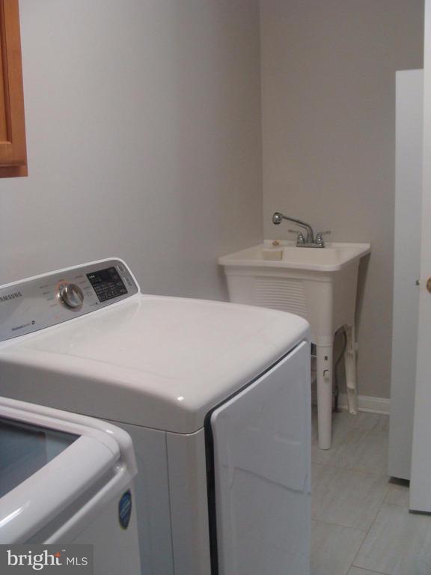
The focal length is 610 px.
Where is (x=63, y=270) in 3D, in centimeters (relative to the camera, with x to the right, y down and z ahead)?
(-42, -5, 168)

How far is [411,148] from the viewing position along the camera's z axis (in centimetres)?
234

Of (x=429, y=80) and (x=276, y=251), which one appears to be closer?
(x=429, y=80)

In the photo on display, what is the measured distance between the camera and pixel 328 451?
2863mm

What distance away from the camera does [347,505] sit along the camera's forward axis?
243cm

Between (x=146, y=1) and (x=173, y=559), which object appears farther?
(x=146, y=1)

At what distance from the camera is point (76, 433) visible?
0.95 metres

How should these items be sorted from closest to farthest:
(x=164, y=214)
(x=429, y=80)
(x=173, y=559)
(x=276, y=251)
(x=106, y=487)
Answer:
(x=106, y=487), (x=173, y=559), (x=429, y=80), (x=164, y=214), (x=276, y=251)

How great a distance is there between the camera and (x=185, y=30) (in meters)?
2.51

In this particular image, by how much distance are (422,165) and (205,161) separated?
939mm

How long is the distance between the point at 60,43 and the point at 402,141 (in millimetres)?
1301

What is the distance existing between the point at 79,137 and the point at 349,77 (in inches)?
66.6

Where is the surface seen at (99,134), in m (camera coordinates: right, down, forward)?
(-0.39, -0.51, 2.03)

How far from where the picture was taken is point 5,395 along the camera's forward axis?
4.45ft

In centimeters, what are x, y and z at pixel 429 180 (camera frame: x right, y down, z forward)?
(74, -37, 211)

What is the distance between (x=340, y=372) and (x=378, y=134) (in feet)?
4.17

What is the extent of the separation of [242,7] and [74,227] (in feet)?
5.58

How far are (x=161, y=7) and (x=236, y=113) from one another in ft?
2.47

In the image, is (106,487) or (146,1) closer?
(106,487)

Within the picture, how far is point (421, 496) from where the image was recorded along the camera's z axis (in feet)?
7.69

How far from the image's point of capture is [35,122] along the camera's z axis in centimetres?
177

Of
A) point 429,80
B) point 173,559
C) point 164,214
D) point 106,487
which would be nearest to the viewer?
point 106,487

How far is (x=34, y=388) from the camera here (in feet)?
4.29
